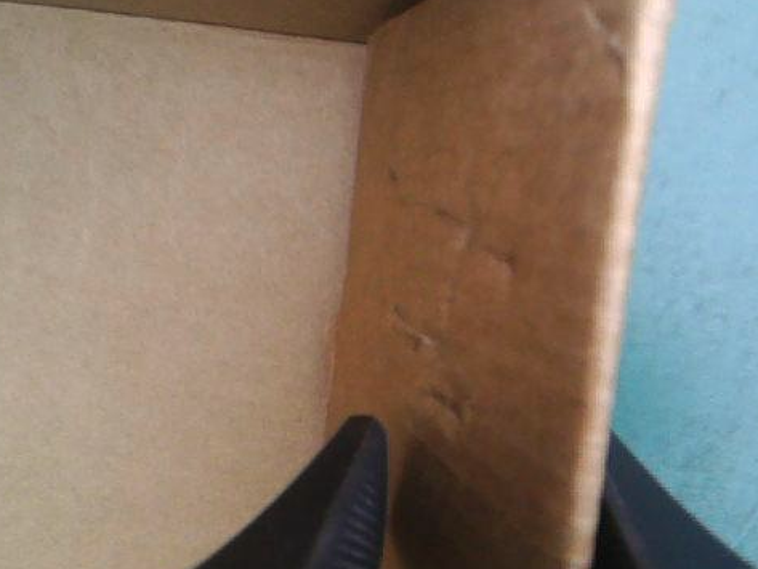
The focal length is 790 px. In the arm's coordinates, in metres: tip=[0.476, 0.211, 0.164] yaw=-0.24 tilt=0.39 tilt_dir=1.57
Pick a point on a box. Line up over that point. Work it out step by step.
Box: at (233, 239)
Spot straight below the gripper: (496, 404)
Gap right in the image: about -0.063 m
Gap up in the image: about 0.039 m
Image right, in the arm's axes = (cos(yaw), sin(yaw)) = (cos(-0.24), sin(-0.24)) = (0.971, -0.238)
Image up, in the arm's axes = (-sin(yaw), cos(yaw)) = (0.238, 0.971)
Move = gap right * image right + gap up * image up = -0.063 * (0.971, -0.238) + 0.039 * (0.238, 0.971) = (-0.052, 0.053) m
Target = tip + move = (0.476, 0.211) + (-0.052, 0.053) = (0.424, 0.264) m
Length of the move = sqrt((-0.052)^2 + 0.053^2) = 0.074 m
Lined up to begin with (within 0.02 m)? 0.074 >= 0.02, so no
